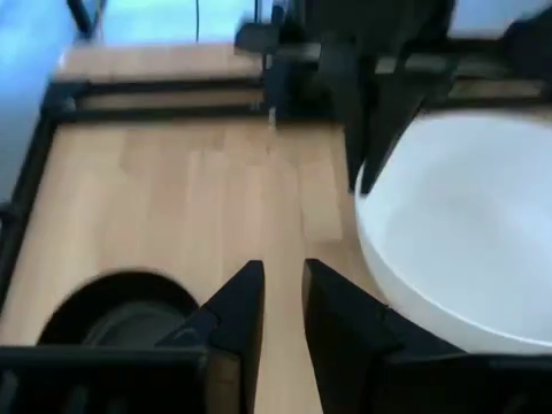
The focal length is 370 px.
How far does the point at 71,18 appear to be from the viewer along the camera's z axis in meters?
2.04

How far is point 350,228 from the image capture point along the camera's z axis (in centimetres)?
44.8

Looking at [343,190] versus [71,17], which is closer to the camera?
[343,190]

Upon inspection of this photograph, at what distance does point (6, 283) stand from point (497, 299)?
0.49 metres

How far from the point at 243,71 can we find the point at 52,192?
0.32 meters

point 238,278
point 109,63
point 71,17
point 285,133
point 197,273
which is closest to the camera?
point 238,278

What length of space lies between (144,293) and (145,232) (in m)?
0.09

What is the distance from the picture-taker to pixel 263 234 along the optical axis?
1.443 ft

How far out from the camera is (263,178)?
1.570ft

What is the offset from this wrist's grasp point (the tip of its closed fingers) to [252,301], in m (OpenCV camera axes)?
(-0.007, -0.001, -0.035)

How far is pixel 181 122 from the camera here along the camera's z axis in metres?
0.52

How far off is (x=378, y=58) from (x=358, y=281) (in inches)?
10.26

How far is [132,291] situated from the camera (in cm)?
37.3

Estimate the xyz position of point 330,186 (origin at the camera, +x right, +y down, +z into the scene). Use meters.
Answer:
(0.068, -0.025, 0.476)

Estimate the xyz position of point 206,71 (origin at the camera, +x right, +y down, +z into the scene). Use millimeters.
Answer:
(-105, -203, 554)

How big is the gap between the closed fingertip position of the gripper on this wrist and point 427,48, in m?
0.16

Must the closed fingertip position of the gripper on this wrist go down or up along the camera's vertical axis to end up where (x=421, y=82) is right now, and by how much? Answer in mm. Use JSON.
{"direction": "up", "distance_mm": 87}

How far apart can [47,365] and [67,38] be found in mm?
2418

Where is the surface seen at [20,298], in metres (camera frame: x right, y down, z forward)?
(-0.285, 0.102, 0.390)

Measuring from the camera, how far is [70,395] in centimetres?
3.3

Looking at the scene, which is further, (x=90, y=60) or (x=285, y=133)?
(x=90, y=60)

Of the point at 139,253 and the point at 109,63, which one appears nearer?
the point at 139,253

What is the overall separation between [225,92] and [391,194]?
0.33 meters

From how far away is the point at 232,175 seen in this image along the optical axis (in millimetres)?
480

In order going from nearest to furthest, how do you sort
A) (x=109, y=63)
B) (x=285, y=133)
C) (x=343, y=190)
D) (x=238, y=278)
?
(x=238, y=278) < (x=343, y=190) < (x=285, y=133) < (x=109, y=63)

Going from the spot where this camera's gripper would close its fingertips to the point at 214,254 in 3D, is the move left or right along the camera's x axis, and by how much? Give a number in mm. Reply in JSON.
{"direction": "left", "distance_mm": 74}

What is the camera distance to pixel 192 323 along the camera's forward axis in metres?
0.07
